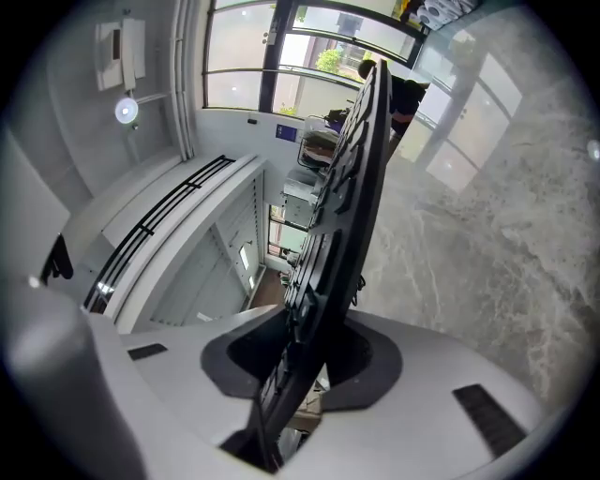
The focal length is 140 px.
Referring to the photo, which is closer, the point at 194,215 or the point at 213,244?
the point at 194,215

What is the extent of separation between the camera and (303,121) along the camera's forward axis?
88.21 inches

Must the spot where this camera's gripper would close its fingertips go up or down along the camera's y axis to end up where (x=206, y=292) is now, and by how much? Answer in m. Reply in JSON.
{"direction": "down", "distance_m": 1.337}

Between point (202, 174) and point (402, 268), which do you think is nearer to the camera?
point (402, 268)

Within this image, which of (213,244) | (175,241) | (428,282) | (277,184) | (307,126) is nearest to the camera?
(428,282)

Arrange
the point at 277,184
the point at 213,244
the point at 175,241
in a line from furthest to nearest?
the point at 277,184 > the point at 213,244 > the point at 175,241

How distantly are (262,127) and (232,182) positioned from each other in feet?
4.681

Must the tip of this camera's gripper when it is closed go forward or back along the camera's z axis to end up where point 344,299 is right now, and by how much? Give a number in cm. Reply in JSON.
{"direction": "back", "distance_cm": 4.1}

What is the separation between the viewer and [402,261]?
268 millimetres

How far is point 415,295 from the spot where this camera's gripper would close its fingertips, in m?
0.231

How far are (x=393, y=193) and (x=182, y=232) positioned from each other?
249.0 centimetres

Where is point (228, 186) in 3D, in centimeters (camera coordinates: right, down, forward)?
(-145.0, -101.1, 252.1)

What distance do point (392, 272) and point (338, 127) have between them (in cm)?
265.8

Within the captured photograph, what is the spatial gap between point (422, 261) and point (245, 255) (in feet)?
14.009

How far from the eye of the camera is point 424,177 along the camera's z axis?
0.251m

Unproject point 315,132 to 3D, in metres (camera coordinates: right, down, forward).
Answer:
(0.240, -1.898, 2.226)

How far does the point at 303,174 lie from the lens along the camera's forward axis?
3.190 m

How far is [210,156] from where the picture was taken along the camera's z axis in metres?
3.486

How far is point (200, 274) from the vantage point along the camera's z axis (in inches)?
105.84

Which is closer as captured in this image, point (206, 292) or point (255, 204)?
point (206, 292)

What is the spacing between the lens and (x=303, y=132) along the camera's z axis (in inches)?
94.33

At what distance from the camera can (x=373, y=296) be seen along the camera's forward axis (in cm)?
32.8

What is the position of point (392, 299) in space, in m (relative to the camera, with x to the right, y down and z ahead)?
(0.190, 0.131, 0.257)

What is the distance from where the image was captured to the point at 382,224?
1.339 ft

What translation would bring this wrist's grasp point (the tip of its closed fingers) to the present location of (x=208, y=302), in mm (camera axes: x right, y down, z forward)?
(-2465, 1662, 3068)

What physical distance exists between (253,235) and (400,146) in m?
4.823

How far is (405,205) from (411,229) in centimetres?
7.7
